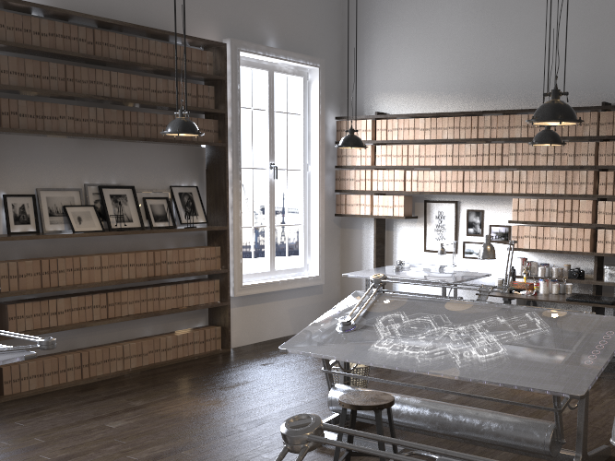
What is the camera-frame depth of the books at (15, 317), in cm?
640.0
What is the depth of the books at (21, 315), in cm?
646.2
